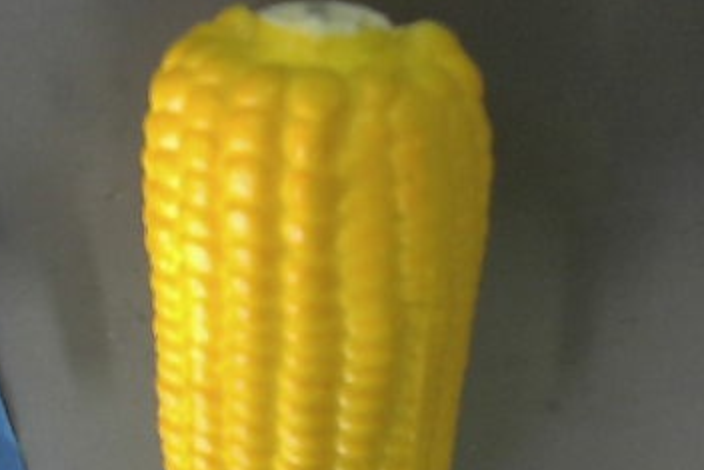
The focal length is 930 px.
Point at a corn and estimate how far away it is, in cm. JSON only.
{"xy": [317, 159], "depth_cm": 11.7}
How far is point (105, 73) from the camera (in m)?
0.149
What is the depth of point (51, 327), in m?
0.169
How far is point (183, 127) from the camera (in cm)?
12.2
